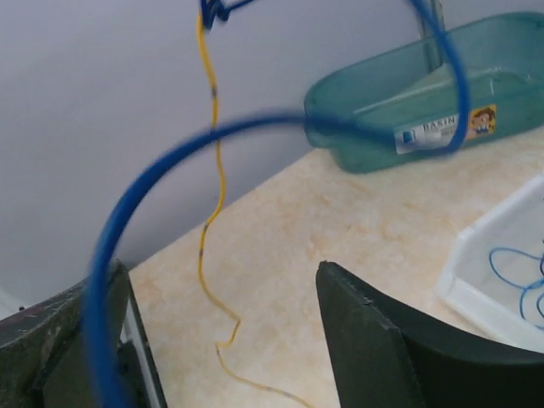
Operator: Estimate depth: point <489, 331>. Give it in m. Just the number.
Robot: 0.366
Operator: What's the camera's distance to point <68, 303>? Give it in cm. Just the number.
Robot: 9.5
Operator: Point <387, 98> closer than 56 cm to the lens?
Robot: no
